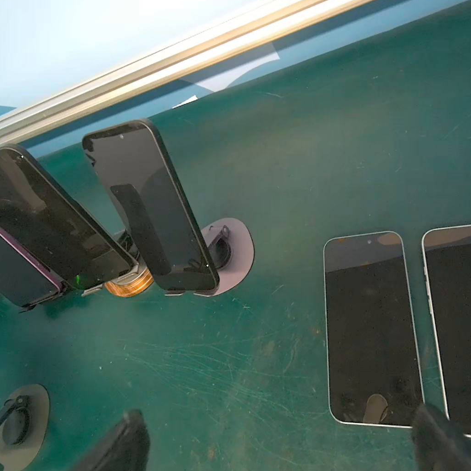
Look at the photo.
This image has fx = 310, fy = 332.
Sweeping left in the camera image, does the gripper travel toward or away from the inner flat phone?
(A) away from
(B) toward
Answer: A
Turning the photo upside down by spinning it 180 degrees, on which side would the inner flat phone appear, right or left?
(A) right
(B) left
Answer: B
